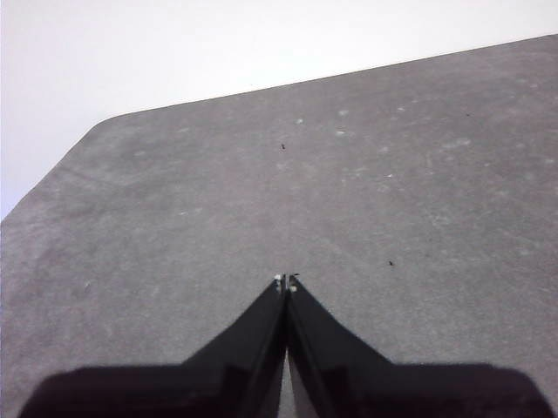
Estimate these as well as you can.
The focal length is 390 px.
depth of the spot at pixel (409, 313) Around 26.3 cm.
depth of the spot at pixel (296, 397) Around 10.5 cm.
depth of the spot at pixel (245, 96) Around 73.5 cm.
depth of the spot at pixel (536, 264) Around 27.9 cm.
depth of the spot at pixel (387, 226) Around 34.2 cm.
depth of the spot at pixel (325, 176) Around 43.5 cm.
